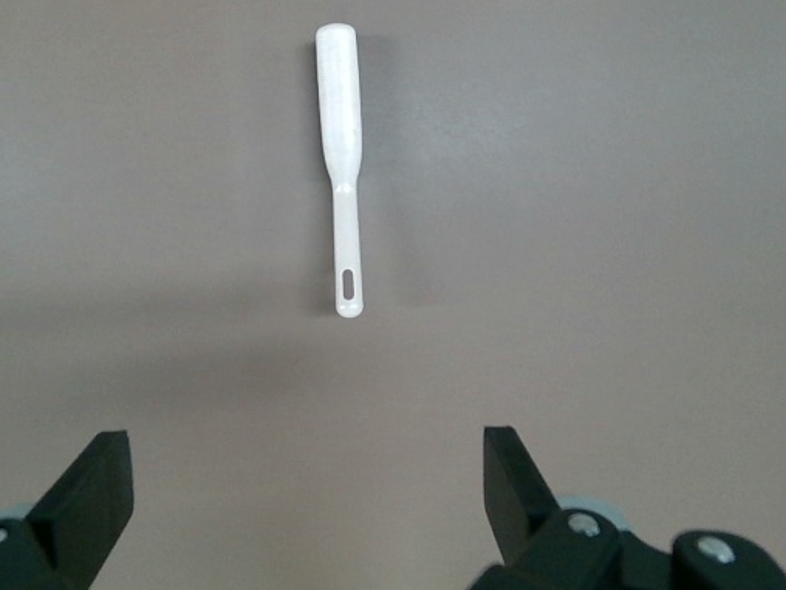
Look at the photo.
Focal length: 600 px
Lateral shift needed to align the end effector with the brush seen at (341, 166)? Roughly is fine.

right: 0.01 metres

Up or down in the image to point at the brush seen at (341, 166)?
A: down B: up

B

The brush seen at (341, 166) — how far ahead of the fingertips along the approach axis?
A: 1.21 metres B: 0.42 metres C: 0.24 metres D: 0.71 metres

B

